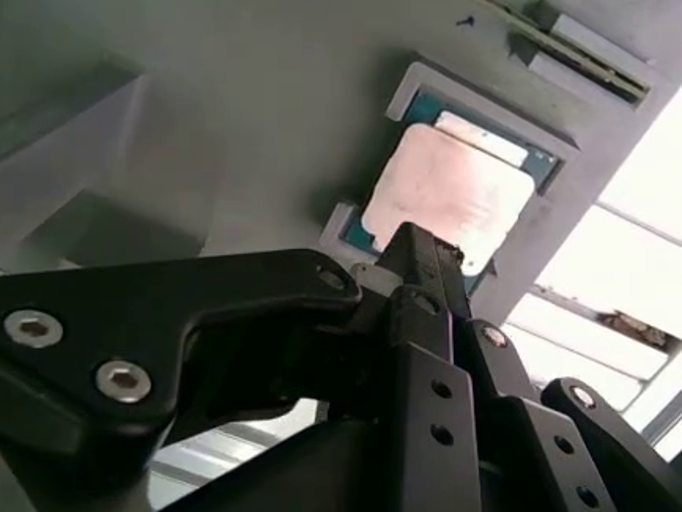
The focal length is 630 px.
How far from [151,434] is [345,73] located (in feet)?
0.466

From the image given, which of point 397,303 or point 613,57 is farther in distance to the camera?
point 613,57

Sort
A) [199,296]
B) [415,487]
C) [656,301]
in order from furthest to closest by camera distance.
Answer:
[656,301] > [199,296] > [415,487]

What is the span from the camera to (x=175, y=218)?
21.7cm

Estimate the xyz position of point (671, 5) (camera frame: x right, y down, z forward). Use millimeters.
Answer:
(92, -70, 171)

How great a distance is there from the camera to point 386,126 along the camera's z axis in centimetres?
19.6

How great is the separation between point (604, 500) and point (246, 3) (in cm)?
15.8

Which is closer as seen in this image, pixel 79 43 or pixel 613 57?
pixel 613 57

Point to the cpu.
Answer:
[449,191]

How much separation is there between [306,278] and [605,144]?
0.124 meters

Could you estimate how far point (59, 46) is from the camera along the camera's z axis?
194 mm

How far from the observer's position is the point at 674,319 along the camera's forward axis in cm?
22.6

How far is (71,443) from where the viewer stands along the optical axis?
68mm

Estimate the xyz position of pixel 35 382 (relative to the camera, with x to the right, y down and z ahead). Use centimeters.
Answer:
(-3.3, 1.4, 6.8)

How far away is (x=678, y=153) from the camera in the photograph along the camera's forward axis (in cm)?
19.8

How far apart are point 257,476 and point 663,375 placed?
0.709 feet

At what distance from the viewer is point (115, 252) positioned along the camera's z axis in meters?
0.225

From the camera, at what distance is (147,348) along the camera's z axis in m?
0.080
